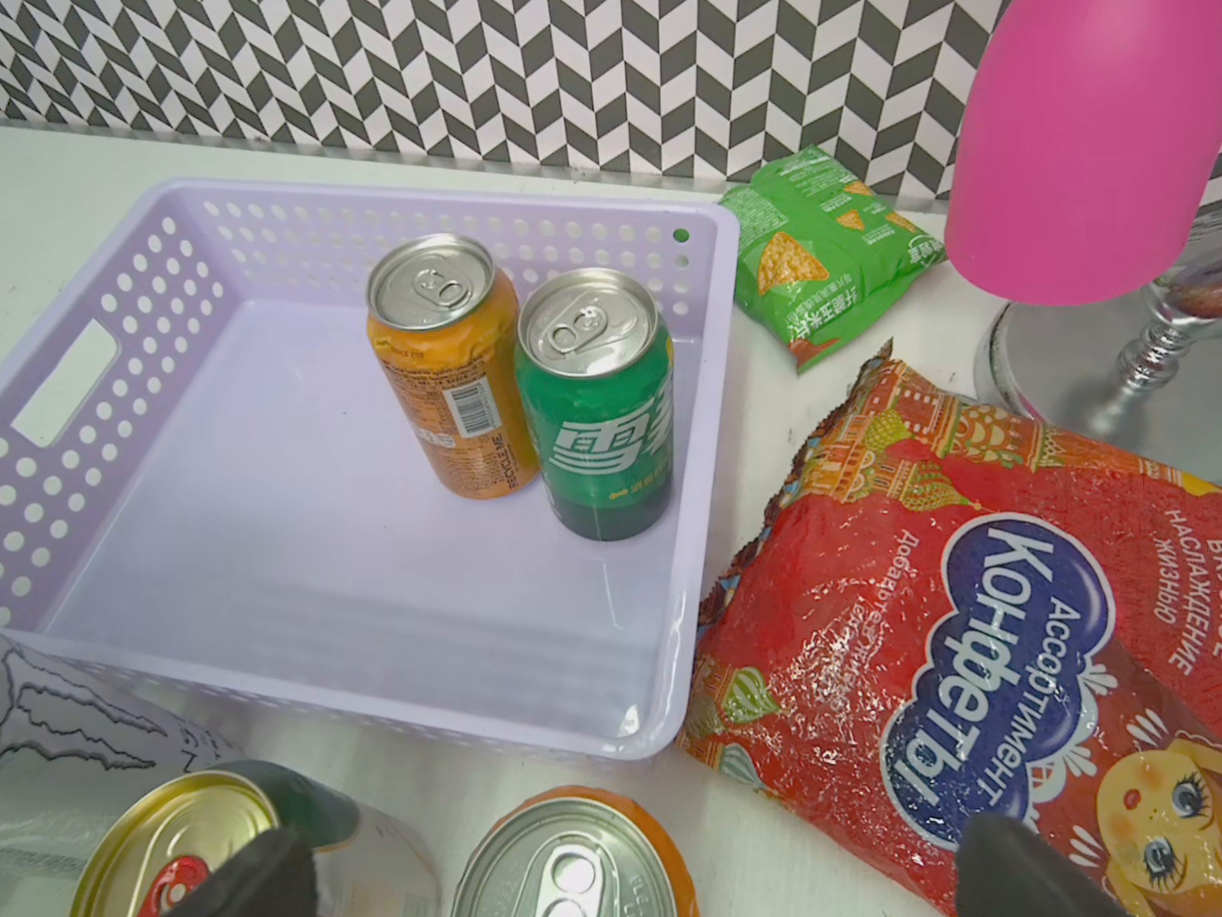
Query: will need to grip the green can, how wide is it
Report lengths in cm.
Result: 6.2
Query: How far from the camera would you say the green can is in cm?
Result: 25.7
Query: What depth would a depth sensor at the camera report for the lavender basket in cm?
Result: 36.5
